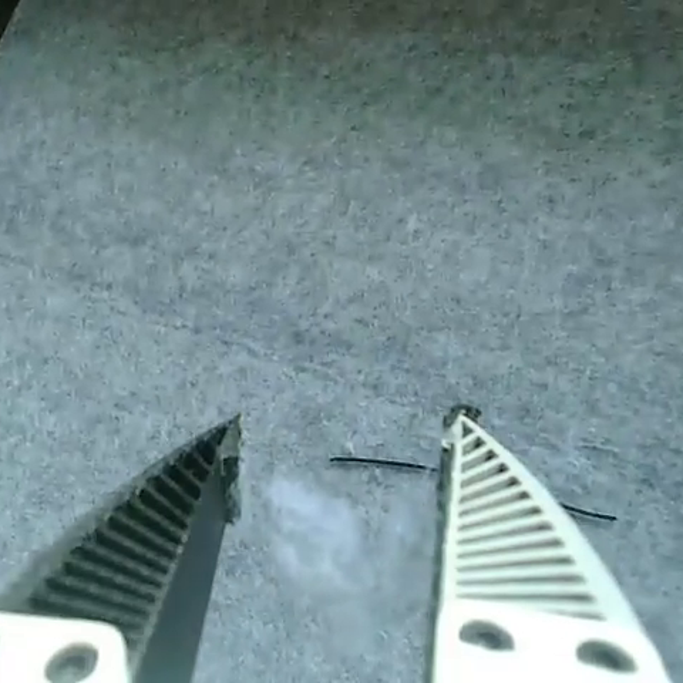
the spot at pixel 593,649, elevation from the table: 19 centimeters
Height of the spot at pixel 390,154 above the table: 0 centimeters
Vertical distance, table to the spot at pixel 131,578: 19 centimeters
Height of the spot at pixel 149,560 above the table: 19 centimeters
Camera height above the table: 28 centimeters
